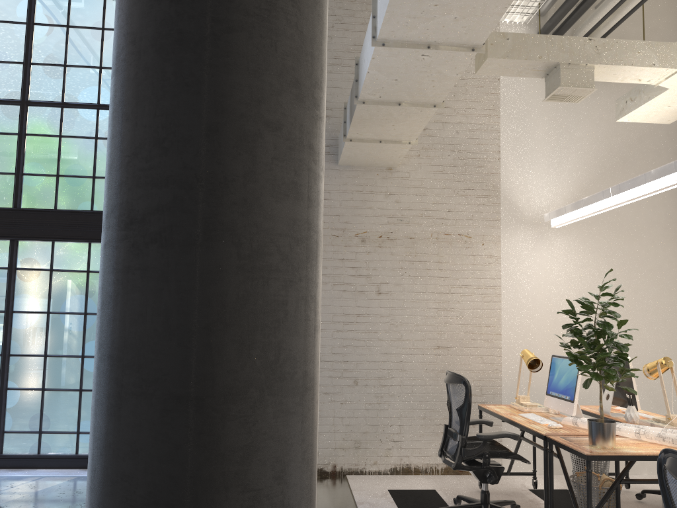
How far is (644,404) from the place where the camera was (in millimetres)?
5880

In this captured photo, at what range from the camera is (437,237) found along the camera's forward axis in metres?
5.87

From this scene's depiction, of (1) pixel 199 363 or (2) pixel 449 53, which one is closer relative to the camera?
(1) pixel 199 363

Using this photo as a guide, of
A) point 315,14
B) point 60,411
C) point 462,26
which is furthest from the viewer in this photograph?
point 60,411

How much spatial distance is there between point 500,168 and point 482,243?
796mm

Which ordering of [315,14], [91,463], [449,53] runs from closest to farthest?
[91,463], [315,14], [449,53]

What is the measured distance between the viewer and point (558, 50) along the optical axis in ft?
12.0

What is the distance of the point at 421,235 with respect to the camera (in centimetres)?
586

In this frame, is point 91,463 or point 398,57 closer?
point 91,463

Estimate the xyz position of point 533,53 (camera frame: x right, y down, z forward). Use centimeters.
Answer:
(122, -130, 365)

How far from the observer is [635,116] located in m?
4.58

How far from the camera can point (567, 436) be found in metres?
3.80

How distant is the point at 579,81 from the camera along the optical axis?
3674 millimetres

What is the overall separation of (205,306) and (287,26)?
65cm

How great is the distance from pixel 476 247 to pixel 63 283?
13.6 ft

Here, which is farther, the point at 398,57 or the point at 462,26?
the point at 398,57

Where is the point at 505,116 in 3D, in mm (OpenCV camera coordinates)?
(1722, -1516, 6048)

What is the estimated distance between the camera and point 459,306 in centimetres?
582

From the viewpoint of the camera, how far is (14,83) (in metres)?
5.99

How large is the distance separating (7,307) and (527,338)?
5144 millimetres

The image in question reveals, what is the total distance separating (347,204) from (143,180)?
4644 mm

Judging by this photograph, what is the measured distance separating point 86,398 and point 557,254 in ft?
16.1

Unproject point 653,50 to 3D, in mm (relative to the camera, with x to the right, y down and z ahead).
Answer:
(1996, -1345, 3714)
